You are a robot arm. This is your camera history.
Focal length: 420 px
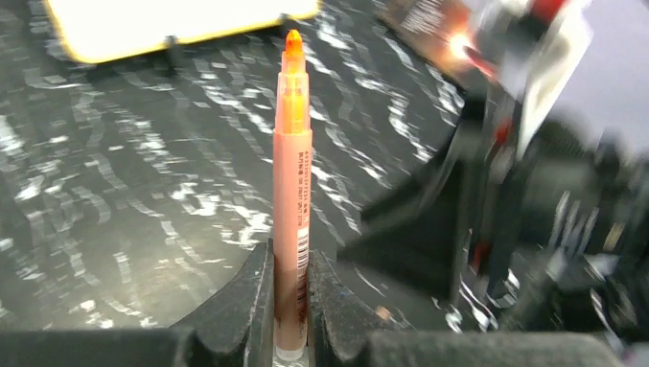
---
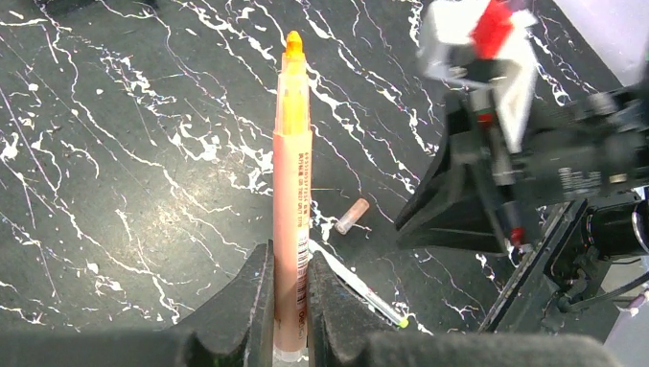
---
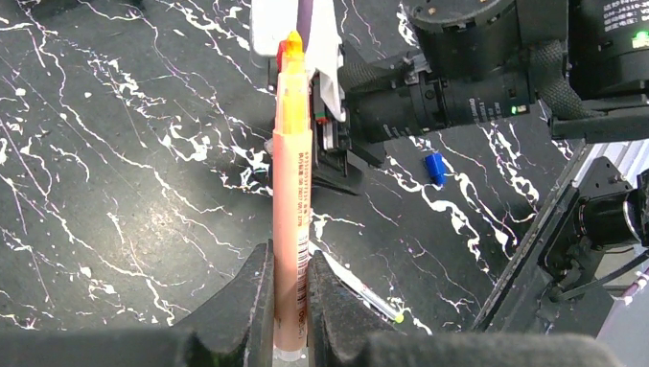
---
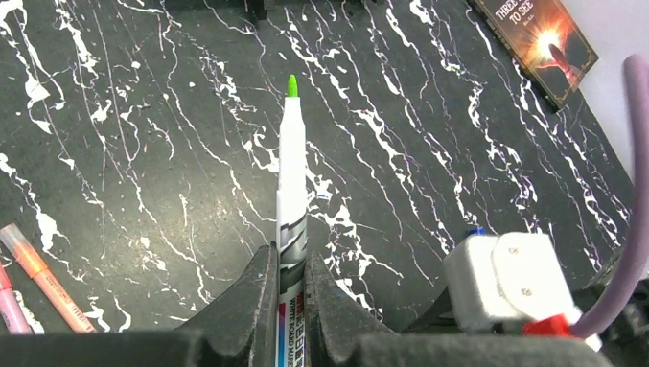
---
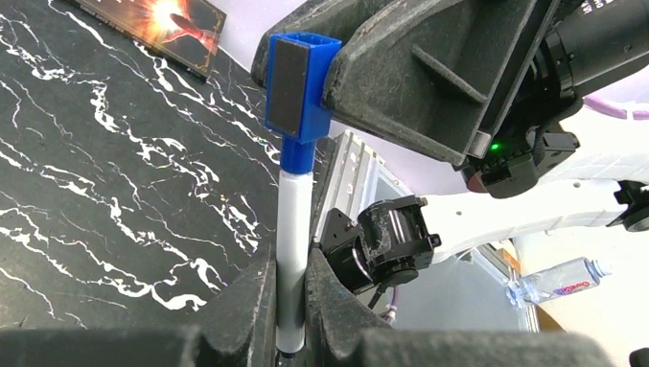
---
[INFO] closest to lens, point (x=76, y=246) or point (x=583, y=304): Point (x=76, y=246)
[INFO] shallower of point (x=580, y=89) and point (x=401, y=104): Point (x=401, y=104)
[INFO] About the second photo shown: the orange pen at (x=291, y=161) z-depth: 11 cm
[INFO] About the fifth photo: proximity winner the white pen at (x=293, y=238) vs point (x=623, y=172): The white pen at (x=293, y=238)
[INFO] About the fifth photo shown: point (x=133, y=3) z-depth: 52 cm
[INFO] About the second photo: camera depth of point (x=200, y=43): 38 cm
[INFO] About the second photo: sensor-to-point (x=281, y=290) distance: 12 cm
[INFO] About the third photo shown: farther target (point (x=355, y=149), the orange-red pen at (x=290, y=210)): Point (x=355, y=149)
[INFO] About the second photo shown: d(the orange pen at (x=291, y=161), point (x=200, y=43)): 32 cm
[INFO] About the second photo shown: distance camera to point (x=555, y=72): 58 cm
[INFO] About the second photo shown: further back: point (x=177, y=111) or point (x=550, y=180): Point (x=177, y=111)
